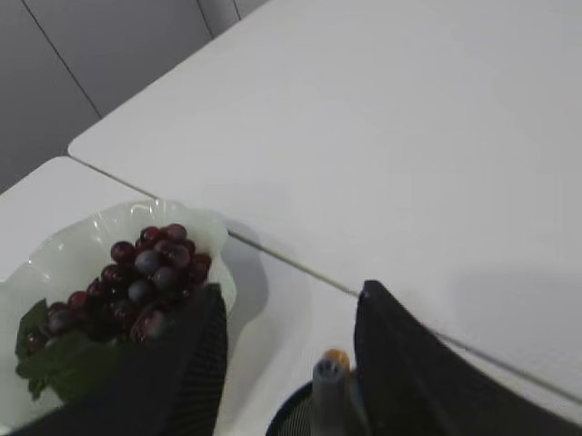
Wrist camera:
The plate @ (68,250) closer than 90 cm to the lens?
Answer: yes
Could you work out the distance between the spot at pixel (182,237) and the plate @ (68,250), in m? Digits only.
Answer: 0.131
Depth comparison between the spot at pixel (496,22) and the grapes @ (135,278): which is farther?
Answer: spot at pixel (496,22)
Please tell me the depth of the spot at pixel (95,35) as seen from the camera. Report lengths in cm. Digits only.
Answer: 104.9
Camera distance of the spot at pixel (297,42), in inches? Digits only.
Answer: 28.5
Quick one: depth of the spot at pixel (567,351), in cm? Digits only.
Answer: 28.2
